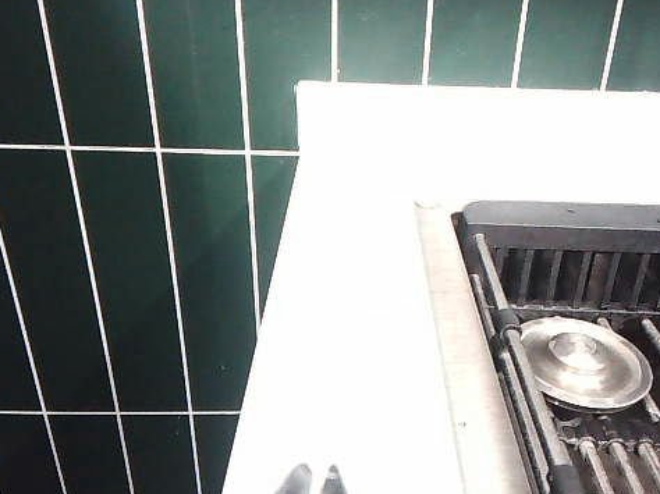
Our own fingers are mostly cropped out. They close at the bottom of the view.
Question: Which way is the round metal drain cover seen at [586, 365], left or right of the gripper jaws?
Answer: right

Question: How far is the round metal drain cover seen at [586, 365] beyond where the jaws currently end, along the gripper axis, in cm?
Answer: 22.9

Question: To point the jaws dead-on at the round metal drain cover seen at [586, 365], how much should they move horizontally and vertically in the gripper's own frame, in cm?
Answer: right by 13.1, down by 17.2

